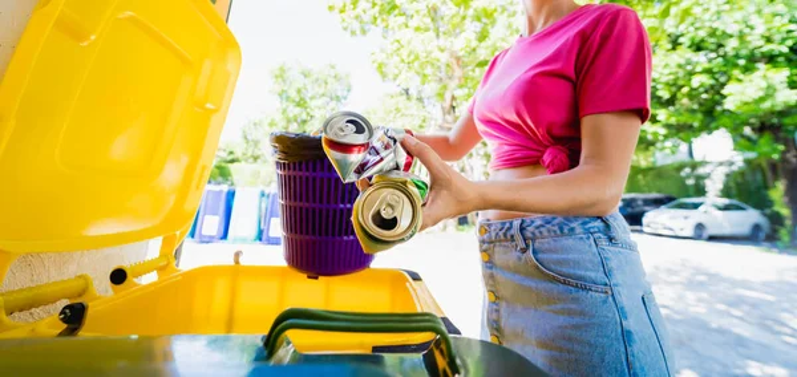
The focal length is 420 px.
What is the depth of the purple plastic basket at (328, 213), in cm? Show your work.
Endpoints: (312, 135), (331, 275)
Real size ≈ 28.5 cm
Size in the image = √((331 − 312)² + (275 − 135)²) = 141 px
Distance from the camera = focal length × real size / size in the image = 420 × 28.5 / 141 = 84.9 cm
